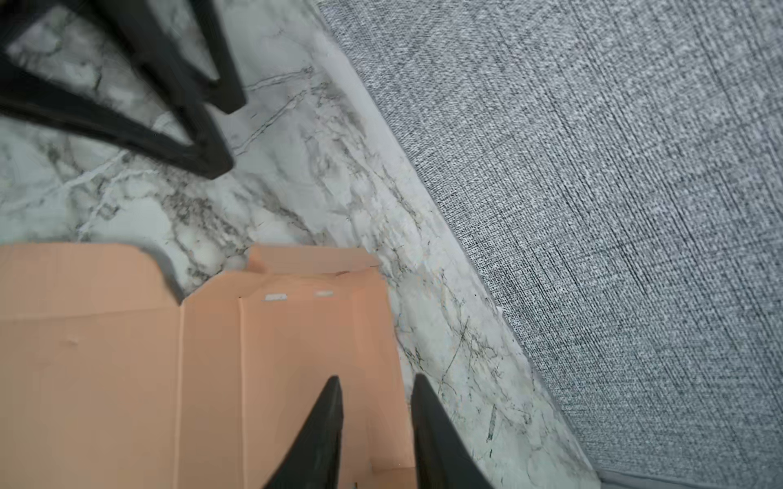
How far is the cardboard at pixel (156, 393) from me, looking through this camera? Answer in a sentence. I'd say 16.5 cm.
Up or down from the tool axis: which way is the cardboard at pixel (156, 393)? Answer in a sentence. It's down.
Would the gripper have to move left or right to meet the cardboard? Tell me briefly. Left, as far as I can tell.
